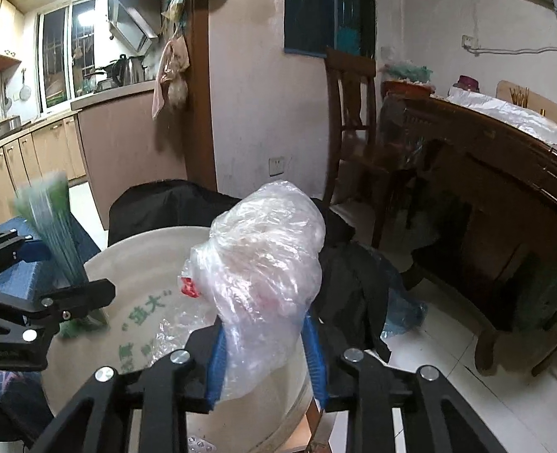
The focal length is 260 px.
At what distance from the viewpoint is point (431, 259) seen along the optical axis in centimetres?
84.2

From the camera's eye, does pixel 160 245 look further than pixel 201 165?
No

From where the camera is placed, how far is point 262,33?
0.854 metres

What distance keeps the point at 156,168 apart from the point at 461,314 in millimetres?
1560

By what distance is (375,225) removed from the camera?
3.798 ft

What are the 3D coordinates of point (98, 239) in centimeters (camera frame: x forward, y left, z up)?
(120.5, 103.4, -5.3)

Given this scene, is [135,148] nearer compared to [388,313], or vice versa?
[388,313]

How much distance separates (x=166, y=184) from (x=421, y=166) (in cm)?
98.0

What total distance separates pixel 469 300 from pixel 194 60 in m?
1.304

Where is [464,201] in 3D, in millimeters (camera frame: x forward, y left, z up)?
(480, -436, 68)

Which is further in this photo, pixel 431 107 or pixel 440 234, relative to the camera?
pixel 440 234

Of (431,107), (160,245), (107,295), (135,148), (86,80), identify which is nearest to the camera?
(107,295)

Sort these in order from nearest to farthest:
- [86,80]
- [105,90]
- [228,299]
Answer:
[228,299] < [105,90] < [86,80]

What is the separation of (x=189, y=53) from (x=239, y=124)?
0.382 metres

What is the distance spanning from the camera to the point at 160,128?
1078 mm

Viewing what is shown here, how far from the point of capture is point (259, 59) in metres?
0.914

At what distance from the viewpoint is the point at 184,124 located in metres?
1.065

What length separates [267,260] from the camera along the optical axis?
112mm

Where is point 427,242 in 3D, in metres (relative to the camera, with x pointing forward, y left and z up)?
(1.174, -0.781, -0.067)

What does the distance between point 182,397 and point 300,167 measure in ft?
4.310

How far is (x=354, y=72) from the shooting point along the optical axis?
45.28 inches

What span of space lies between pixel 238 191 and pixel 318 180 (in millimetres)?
486

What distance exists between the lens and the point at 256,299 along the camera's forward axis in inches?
4.10
